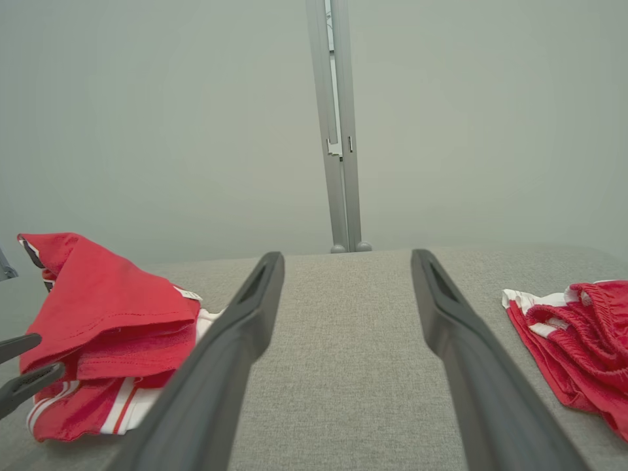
Given 70 inches, is the spot at x=244, y=43 nearer the camera than that? Return a boolean.
True
Given 14 inches, is the spot at x=396, y=255 nearer the camera than that? Return a boolean.
False
Given 40 inches, is the spot at x=127, y=161 nearer the camera than that? Return a boolean.
True
Given 38 inches, is the spot at x=423, y=17 nearer the camera than that? Return a boolean.
True
Given 21 inches, is the spot at x=237, y=67 nearer the camera than that? Return a boolean.
False
Given 70 inches, is the spot at x=489, y=177 nearer the camera than that? Return a boolean.
True
How far does the spot at x=389, y=417 lie from the point of view of this shot? In inches, please.
The spot at x=389, y=417 is at a depth of 9.5 inches.
what's the real distance the spot at x=244, y=43 to the spot at x=423, y=17
In inches, please.
The distance separating the spot at x=244, y=43 and the spot at x=423, y=17 is roughly 14.4 inches.
